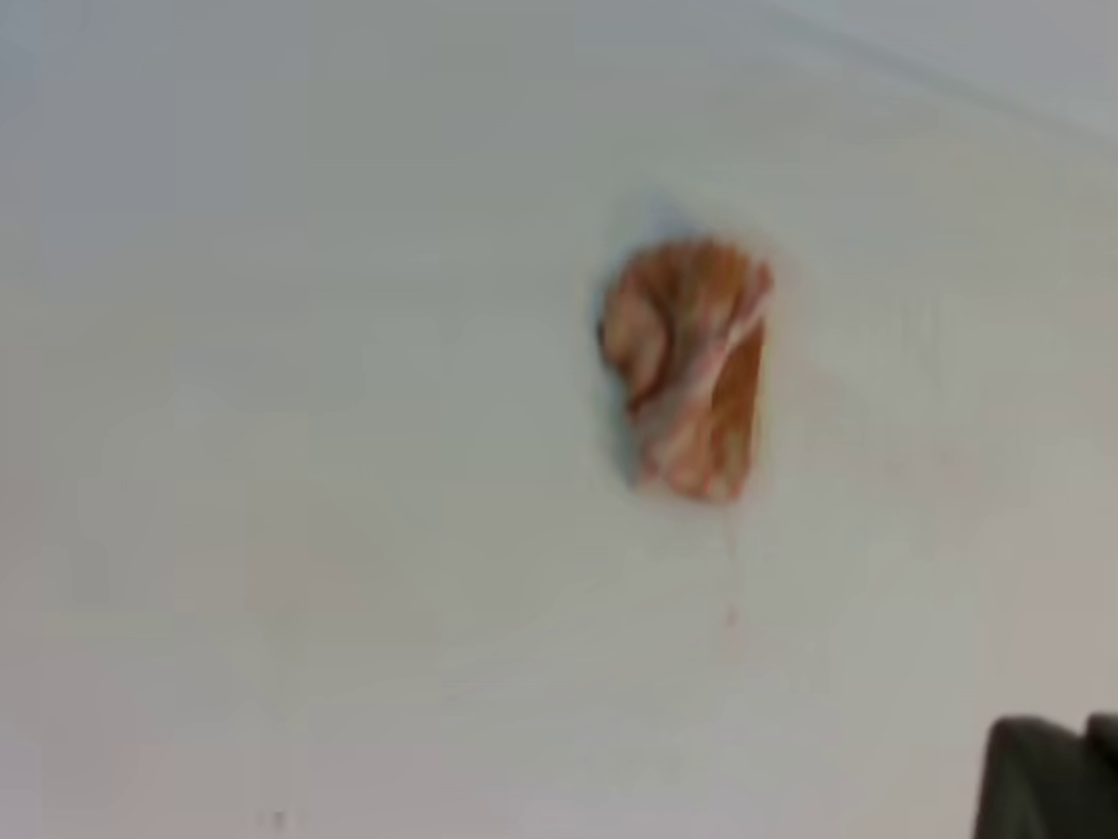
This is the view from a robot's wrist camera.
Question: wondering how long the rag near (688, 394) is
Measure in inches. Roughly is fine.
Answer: 4

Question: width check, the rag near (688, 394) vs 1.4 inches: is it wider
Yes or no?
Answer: yes

